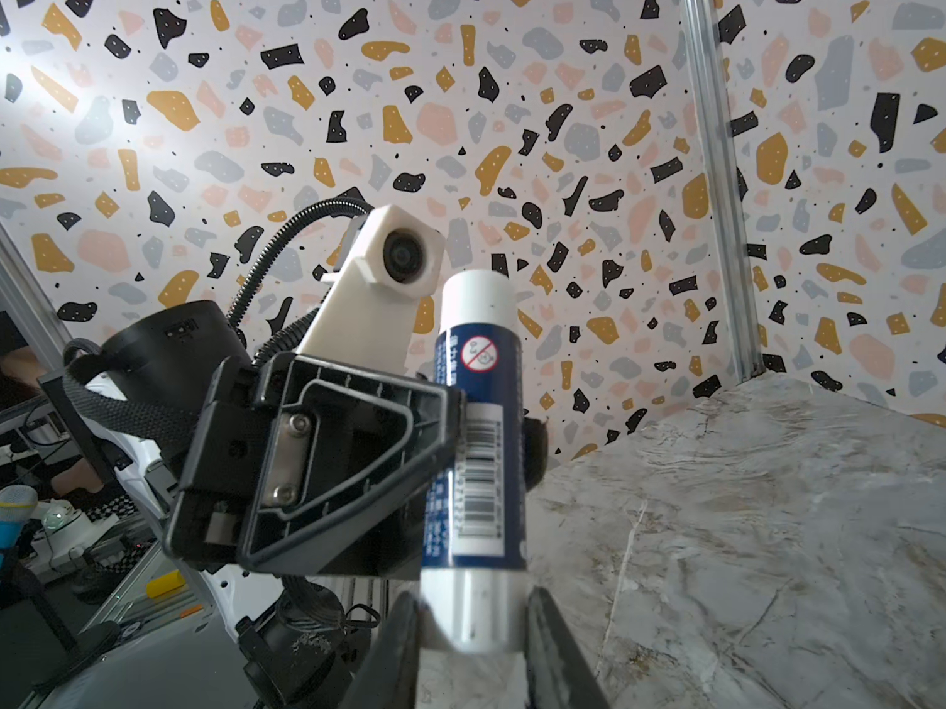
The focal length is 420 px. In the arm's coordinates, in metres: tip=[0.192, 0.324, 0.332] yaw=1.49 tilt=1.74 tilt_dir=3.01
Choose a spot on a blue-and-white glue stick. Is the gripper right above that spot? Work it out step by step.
Blue-and-white glue stick: at (472, 574)
Going straight down, the gripper lands at: (468, 612)
Gap right in the picture ≈ 0.004 m
Gap up in the picture ≈ -0.003 m
Picture right, in the arm's axes = (cos(yaw), sin(yaw)) = (cos(1.49), sin(1.49)) = (0.081, 0.997)
Picture up, in the arm's axes = (-sin(yaw), cos(yaw)) = (-0.997, 0.081)
Move = gap right · picture right + gap up · picture up = 0.004 · (0.081, 0.997) + (-0.003) · (-0.997, 0.081) = (0.003, 0.004) m
New position = tip + move = (0.192, 0.324) + (0.003, 0.004) = (0.195, 0.328) m
Length of the move = √(0.003² + 0.004²) = 0.005 m
Lined up (within 0.02 m)? 0.005 < 0.02, so yes
